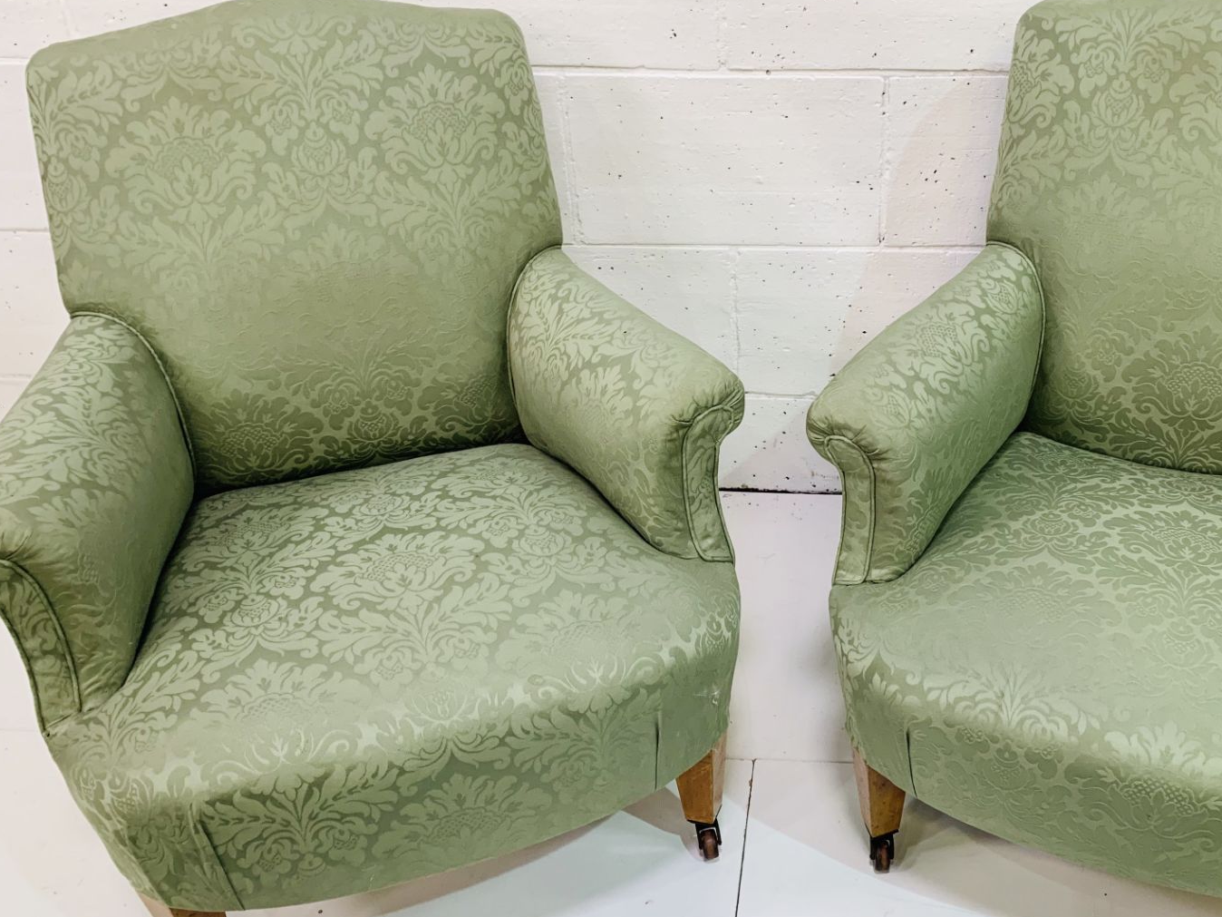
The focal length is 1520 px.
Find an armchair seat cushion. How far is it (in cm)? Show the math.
Location: (396, 681)
Edge pixels: (68, 775), (736, 587)
Span in pixels = sqrt((736 - 68)^2 + (775 - 587)^2) = 694 px
Actual span ≈ 61.8 cm
Distance from the camera = focal length * actual span / span in pixels = 1520 * 61.8 / 694 = 135.4 cm
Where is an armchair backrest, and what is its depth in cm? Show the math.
Location: (305, 219)
Edge pixels: (33, 63), (503, 339)
Span in pixels = sqrt((503 - 33)^2 + (339 - 63)^2) = 545 px
Actual span ≈ 56.2 cm
Distance from the camera = focal length * actual span / span in pixels = 1520 * 56.2 / 545 = 156.7 cm
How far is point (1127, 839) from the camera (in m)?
1.324
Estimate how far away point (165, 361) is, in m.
1.545
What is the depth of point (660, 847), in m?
1.596
